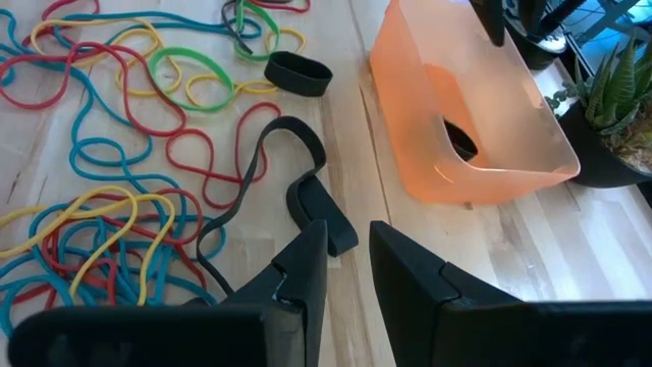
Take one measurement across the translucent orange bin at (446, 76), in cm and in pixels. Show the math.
Actual size ≈ 13.7 cm
Edge pixels: (385, 117), (532, 78)
Size in the image = √((532 − 385)² + (117 − 78)²) = 152 px
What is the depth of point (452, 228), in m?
0.267
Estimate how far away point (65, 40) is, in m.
0.226
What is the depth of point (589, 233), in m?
0.325
